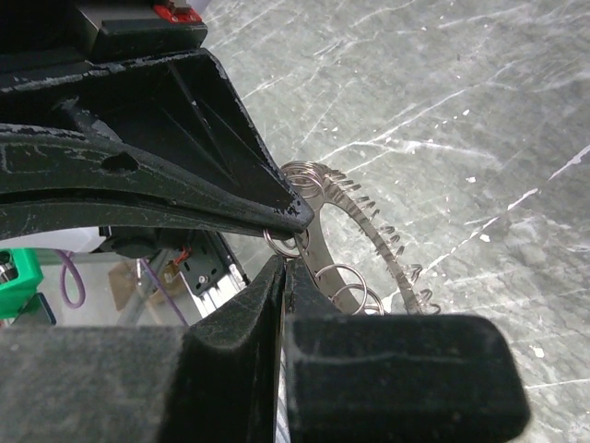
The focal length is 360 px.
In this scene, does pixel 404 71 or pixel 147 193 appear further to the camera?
pixel 404 71

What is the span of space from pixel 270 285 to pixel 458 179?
31.2cm

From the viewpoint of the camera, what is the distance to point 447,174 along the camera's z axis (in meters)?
0.373

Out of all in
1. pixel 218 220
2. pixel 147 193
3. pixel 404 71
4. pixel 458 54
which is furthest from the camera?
pixel 404 71

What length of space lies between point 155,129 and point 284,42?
41.4 centimetres

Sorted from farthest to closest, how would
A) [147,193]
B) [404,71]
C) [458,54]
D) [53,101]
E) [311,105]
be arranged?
[311,105] > [404,71] > [458,54] > [147,193] > [53,101]

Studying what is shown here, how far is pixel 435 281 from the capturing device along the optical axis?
371 millimetres

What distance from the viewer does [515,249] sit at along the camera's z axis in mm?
340

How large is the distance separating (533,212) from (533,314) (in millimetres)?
93

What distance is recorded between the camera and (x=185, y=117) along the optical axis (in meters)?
0.130

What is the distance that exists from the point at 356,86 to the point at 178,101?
13.34 inches

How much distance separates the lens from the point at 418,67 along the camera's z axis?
395 millimetres

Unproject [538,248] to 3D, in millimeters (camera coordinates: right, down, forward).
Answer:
(219, 27, 331)

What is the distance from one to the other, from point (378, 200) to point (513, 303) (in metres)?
0.166

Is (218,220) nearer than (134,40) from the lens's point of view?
No

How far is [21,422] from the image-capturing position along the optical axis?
34mm

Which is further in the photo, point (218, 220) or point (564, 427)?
point (564, 427)

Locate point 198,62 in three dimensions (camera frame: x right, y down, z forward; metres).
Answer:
(-0.040, -0.060, 0.138)

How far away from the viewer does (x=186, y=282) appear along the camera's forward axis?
52.5 cm

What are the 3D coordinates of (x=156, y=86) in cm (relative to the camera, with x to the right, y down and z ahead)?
(-5.1, -4.7, 12.6)

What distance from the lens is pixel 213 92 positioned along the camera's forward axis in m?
0.145

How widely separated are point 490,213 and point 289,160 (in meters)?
0.242

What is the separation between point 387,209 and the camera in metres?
0.401
